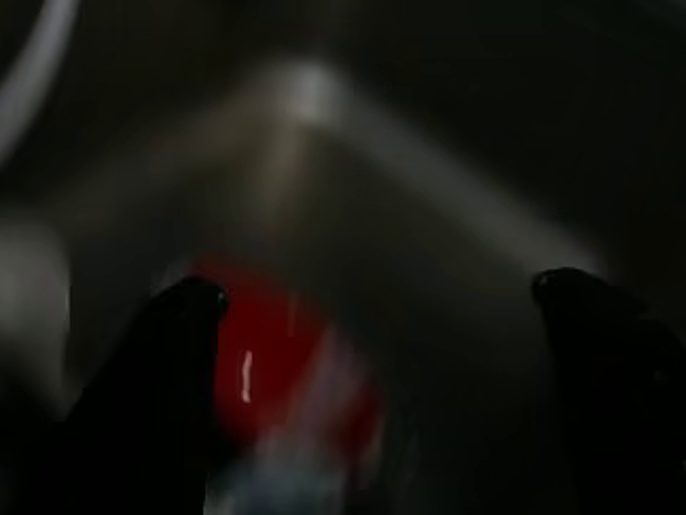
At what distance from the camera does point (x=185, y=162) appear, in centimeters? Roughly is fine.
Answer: 47 centimeters
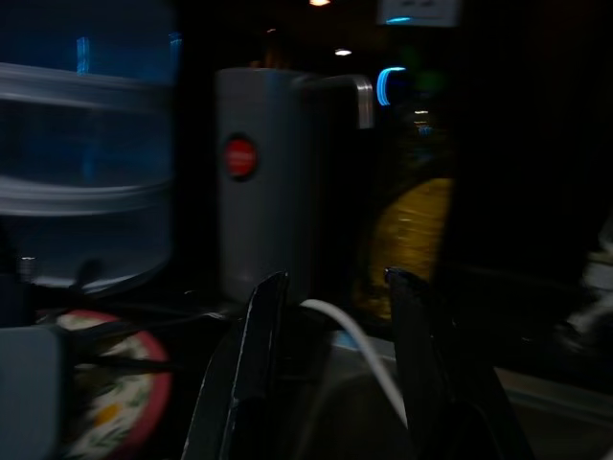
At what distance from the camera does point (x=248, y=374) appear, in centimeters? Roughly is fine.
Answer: 7 centimeters
